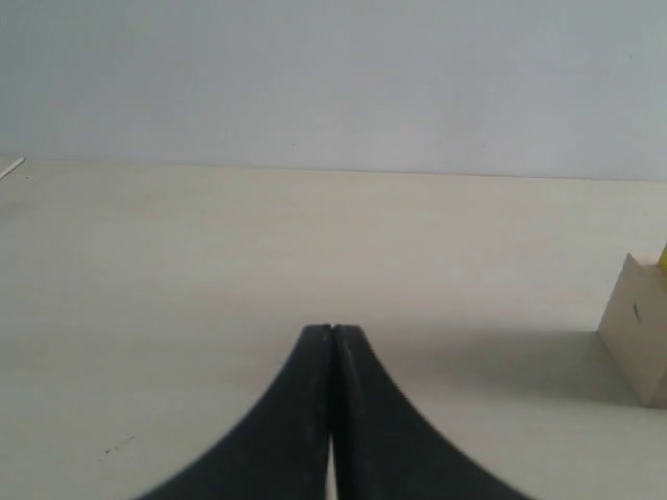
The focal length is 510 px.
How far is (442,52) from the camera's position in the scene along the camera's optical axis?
618mm

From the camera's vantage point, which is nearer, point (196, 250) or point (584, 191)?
point (196, 250)

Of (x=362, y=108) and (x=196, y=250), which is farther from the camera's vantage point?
(x=362, y=108)

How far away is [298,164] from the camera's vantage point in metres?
0.686

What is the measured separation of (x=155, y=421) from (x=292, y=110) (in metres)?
0.424

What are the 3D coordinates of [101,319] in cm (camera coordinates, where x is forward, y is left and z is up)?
(41.2, 18.3, -7.4)

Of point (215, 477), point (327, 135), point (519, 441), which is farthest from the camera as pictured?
point (327, 135)

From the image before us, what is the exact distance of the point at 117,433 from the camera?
1.055 ft

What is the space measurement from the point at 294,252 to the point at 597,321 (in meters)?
0.277

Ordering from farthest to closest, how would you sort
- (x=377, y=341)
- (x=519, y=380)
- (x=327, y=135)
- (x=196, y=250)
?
(x=327, y=135) > (x=196, y=250) > (x=377, y=341) > (x=519, y=380)

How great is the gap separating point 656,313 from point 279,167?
46.5 centimetres

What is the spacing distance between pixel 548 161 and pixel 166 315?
530 millimetres

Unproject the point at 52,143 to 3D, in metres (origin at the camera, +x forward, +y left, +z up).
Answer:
(0.666, 0.359, 0.107)

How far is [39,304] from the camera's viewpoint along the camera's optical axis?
0.424 metres

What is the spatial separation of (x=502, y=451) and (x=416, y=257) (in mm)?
220

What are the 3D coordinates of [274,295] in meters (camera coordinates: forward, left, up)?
(0.447, 0.050, -0.060)

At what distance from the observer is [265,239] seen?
1.735 ft

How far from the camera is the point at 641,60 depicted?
62.8cm

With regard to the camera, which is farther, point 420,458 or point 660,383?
point 660,383

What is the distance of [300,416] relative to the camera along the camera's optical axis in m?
0.078

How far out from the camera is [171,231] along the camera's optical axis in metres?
0.533

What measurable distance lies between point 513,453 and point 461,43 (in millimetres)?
464

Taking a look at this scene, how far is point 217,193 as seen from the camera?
61.5 cm
